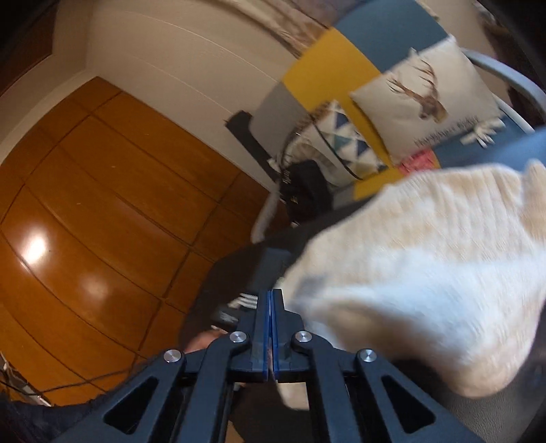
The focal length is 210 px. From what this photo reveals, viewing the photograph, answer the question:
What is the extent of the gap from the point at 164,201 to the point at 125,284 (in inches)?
22.88

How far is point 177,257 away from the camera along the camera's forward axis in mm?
1210

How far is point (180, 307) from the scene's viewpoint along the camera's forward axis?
1.15 meters

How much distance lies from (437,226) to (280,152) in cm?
87.8

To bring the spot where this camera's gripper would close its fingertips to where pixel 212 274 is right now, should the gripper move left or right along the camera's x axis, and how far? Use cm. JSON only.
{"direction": "left", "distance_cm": 32.2}

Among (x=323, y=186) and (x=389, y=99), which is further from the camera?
(x=323, y=186)

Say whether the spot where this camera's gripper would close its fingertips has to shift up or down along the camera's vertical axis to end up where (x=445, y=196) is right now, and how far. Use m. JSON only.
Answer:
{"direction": "up", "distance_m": 0.099}

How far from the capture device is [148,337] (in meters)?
1.00

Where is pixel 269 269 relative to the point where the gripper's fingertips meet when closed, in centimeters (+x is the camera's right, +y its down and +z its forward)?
(-0.1, -0.3, 10.9)

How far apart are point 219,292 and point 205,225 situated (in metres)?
0.61

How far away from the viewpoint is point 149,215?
1.17m

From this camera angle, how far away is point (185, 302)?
46.08 inches

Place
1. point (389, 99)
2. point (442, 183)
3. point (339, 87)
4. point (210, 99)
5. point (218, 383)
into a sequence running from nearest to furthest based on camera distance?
point (218, 383), point (442, 183), point (389, 99), point (339, 87), point (210, 99)

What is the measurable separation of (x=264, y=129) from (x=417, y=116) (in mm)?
762

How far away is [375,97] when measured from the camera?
0.52m

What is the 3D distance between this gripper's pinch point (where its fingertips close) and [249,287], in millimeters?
106

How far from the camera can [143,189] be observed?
1.17 m

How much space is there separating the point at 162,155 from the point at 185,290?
94.7cm

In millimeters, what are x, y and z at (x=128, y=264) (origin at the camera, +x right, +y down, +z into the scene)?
(-832, 150, 1038)

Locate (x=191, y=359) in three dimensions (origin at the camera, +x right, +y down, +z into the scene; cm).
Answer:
(-3.1, 4.8, 6.9)

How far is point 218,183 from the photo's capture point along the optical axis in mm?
1459

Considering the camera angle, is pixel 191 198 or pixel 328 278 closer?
pixel 328 278

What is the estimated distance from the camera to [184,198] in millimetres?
1305

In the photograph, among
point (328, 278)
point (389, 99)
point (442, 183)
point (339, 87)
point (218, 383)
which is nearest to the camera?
point (218, 383)

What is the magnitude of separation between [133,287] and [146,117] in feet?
4.19

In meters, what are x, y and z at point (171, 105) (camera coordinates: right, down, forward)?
(-0.735, -1.014, 1.224)

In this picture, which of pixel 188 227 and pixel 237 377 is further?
pixel 188 227
